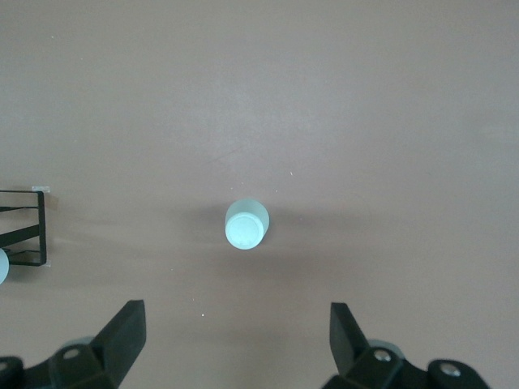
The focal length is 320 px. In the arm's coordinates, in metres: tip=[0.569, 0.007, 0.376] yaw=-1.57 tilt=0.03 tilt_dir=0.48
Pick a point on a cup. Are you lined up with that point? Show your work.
Cup: at (246, 224)
Going straight down, the gripper lands at: (255, 218)
Gap right in the image ~ -0.013 m
Gap up in the image ~ -0.009 m
Image right, in the arm's axes = (cos(yaw), sin(yaw)) = (cos(-1.57), sin(-1.57)) = (0.001, -1.000)
Image up, in the arm's axes = (-sin(yaw), cos(yaw)) = (1.000, 0.001)
Move = gap right * image right + gap up * image up = -0.013 * (0.001, -1.000) + (-0.009) * (1.000, 0.001) = (-0.009, 0.013) m
Goal = tip + move = (0.569, 0.007) + (-0.009, 0.013) = (0.560, 0.020) m
Length of the move = sqrt((-0.009)**2 + 0.013**2) = 0.016 m
Lined up (within 0.02 m)? 0.016 < 0.02, so yes
